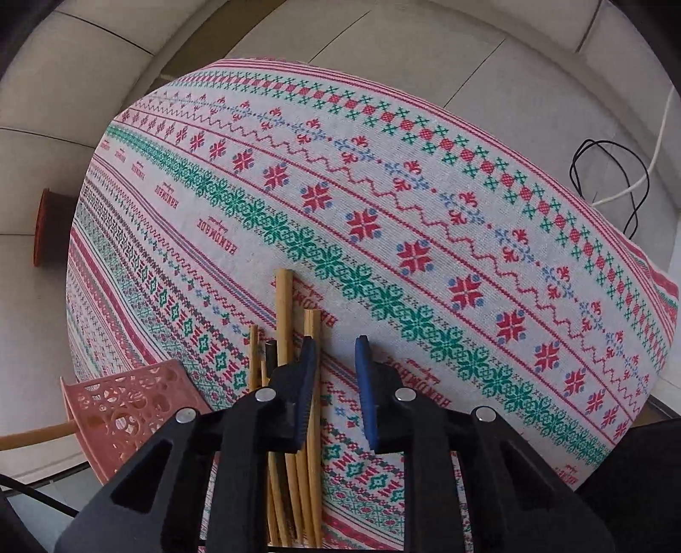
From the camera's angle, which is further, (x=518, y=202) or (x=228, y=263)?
(x=228, y=263)

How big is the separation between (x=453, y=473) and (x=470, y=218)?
0.101 metres

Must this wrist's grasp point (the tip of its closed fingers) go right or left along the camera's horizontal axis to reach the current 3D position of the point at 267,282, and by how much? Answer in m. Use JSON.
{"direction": "left", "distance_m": 0.038}

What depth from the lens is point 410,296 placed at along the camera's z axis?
11.8cm

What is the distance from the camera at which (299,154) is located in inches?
5.19

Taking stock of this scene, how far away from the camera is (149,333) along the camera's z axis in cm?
18.4

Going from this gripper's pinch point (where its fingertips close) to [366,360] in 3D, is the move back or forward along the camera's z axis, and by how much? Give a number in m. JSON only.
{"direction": "back", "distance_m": 0.027}

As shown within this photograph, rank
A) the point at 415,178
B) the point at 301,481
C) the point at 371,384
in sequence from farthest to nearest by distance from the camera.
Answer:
1. the point at 301,481
2. the point at 415,178
3. the point at 371,384

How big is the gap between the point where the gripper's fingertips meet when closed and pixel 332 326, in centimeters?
1.4

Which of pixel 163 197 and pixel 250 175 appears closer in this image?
pixel 250 175

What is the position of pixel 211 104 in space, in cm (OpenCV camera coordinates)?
(-9.7, -13.9, 15.4)

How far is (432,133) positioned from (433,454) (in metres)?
0.132

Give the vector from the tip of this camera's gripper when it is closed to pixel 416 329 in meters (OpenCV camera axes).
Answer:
(0.036, -0.014, -0.013)

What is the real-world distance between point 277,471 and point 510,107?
565 millimetres

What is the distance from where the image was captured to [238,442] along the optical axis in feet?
0.193

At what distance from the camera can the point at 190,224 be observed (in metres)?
0.159

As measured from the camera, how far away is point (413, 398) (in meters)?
0.079

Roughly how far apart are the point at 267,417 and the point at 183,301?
0.420 feet

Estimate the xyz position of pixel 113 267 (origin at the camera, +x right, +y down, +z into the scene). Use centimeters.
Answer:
(-23.9, -1.4, 20.5)

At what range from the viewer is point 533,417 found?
0.315 ft

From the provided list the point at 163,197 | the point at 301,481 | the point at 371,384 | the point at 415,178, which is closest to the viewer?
the point at 371,384

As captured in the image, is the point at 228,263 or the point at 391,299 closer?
the point at 391,299

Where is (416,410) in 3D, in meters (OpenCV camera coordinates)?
(0.025, 0.041, 0.073)

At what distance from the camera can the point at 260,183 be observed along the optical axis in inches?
5.51

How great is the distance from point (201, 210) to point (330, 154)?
0.310 feet

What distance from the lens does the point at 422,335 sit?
0.116 metres

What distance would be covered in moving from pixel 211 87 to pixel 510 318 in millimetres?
263
